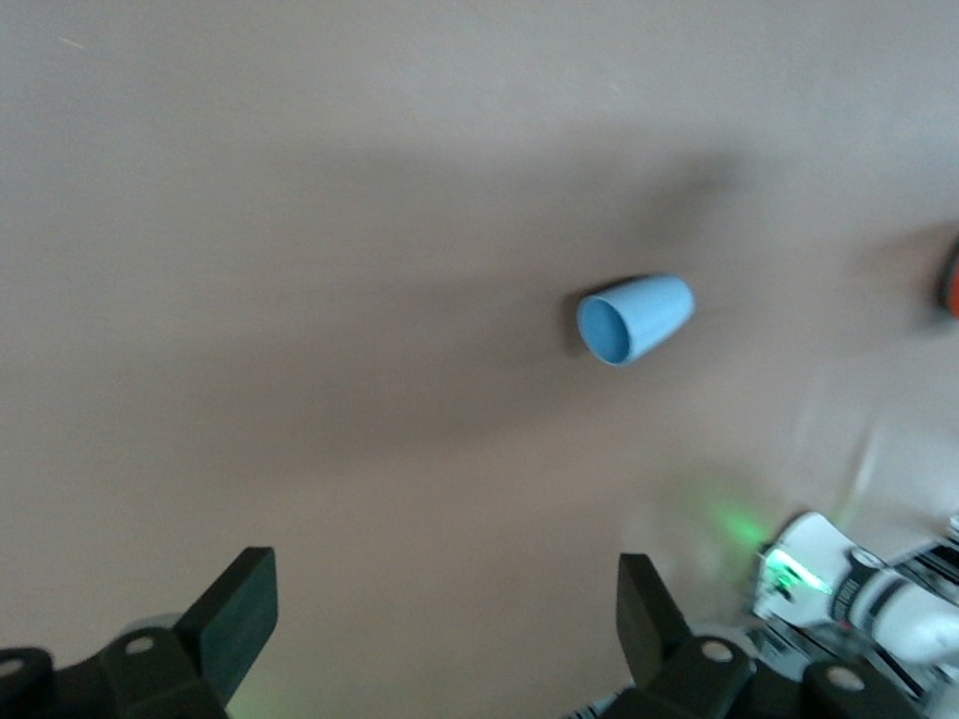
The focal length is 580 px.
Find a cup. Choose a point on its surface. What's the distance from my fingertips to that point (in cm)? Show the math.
Where the fingertips would meet: at (447, 585), depth: about 16.4 cm
Cup: at (636, 316), depth: about 58.5 cm
Ahead = object depth - fingertip depth = 58.5 - 16.4 = 42.1 cm
Right of the fingertips: about 16.3 cm
Down from the fingertips: about -11.2 cm
Straight-line distance = sqrt(ahead^2 + right^2 + down^2) = sqrt(42.1^2 + 16.3^2 + (-11.2)^2) = 46.5 cm
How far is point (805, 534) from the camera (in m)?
1.01
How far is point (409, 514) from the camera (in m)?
0.62
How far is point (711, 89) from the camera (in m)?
0.61
